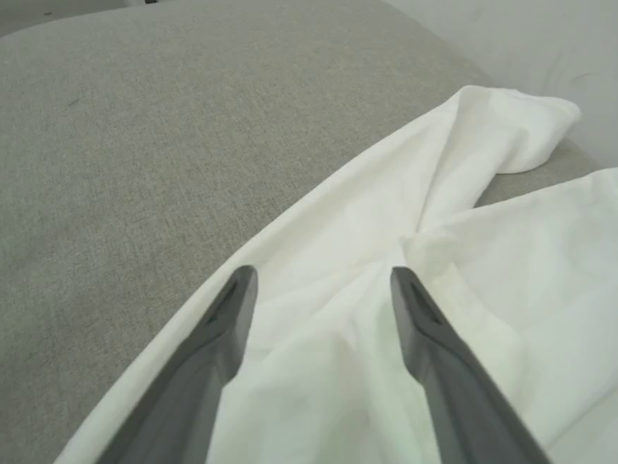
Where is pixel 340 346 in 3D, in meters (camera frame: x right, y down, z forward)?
(0.015, 0.053, 0.157)

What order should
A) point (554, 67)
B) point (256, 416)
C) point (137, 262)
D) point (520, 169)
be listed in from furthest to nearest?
point (554, 67)
point (520, 169)
point (137, 262)
point (256, 416)

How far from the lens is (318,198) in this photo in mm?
209

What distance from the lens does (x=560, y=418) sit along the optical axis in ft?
0.481

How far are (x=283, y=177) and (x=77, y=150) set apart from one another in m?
0.143

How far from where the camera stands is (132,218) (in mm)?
210

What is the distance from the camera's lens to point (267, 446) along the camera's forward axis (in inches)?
5.46

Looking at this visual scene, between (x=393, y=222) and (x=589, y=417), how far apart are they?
13.8 centimetres

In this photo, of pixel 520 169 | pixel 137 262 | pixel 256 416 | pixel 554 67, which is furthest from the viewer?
pixel 554 67

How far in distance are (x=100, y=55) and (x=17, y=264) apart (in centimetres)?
23.8

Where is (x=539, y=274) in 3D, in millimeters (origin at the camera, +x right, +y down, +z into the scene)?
(134, 25, 194)

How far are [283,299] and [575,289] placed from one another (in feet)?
0.543

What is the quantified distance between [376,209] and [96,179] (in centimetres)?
17.7

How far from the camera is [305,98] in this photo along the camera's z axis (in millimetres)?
303

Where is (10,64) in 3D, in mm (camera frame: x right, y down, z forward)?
(-269, -151, 333)

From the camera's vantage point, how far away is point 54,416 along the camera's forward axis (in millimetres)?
148

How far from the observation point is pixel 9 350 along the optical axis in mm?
166

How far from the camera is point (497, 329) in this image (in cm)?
17.3

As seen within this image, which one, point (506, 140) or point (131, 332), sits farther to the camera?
point (506, 140)

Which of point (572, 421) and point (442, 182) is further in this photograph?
point (442, 182)

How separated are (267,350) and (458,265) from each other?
116mm

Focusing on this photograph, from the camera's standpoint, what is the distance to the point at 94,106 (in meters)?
0.286

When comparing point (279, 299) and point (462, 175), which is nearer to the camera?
point (279, 299)
